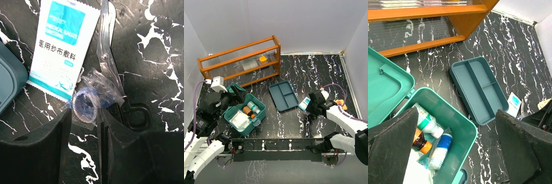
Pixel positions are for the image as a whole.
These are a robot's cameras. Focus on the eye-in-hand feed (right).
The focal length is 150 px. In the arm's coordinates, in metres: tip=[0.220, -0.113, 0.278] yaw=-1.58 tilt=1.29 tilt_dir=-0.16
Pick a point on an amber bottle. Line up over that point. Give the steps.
Amber bottle: at (420, 143)
Spot straight below the gripper: (406, 135)
Error right in the picture ~ 0.026 m
Error up in the picture ~ -0.018 m
Picture right, in the arm's axes = (cos(yaw), sin(yaw)) = (cos(-1.58), sin(-1.58)) = (-0.009, -1.000)
Picture up, in the arm's axes = (-sin(yaw), cos(yaw)) = (1.000, -0.009)
Move = error right * picture right + error up * picture up = 0.026 * (-0.009, -1.000) + (-0.018) * (1.000, -0.009) = (-0.018, -0.026) m
Target = tip + move = (0.220, -0.113) + (-0.018, -0.026) = (0.202, -0.139) m
Length of the move = sqrt((-0.018)**2 + (-0.026)**2) = 0.032 m
Lined up already (within 0.02 m)? 0.032 >= 0.02, so no
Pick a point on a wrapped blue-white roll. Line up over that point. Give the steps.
Wrapped blue-white roll: at (439, 151)
Spot straight below the gripper: (406, 135)
Error right in the picture ~ 0.069 m
Error up in the picture ~ -0.035 m
Picture right, in the arm's axes = (cos(yaw), sin(yaw)) = (cos(-1.58), sin(-1.58)) = (-0.009, -1.000)
Picture up, in the arm's axes = (-sin(yaw), cos(yaw)) = (1.000, -0.009)
Move = error right * picture right + error up * picture up = 0.069 * (-0.009, -1.000) + (-0.035) * (1.000, -0.009) = (-0.036, -0.069) m
Target = tip + move = (0.220, -0.113) + (-0.036, -0.069) = (0.184, -0.182) m
Length of the move = sqrt((-0.036)**2 + (-0.069)**2) = 0.078 m
Lined up already (within 0.02 m)? 0.078 >= 0.02, so no
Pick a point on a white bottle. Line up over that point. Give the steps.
White bottle: at (425, 120)
Spot straight below the gripper: (406, 135)
Error right in the picture ~ 0.031 m
Error up in the picture ~ 0.032 m
Picture right, in the arm's axes = (cos(yaw), sin(yaw)) = (cos(-1.58), sin(-1.58)) = (-0.009, -1.000)
Picture up, in the arm's axes = (-sin(yaw), cos(yaw)) = (1.000, -0.009)
Move = error right * picture right + error up * picture up = 0.031 * (-0.009, -1.000) + 0.032 * (1.000, -0.009) = (0.032, -0.031) m
Target = tip + move = (0.220, -0.113) + (0.032, -0.031) = (0.252, -0.144) m
Length of the move = sqrt(0.032**2 + (-0.031)**2) = 0.045 m
Lined up already (within 0.02 m)? 0.045 >= 0.02, so no
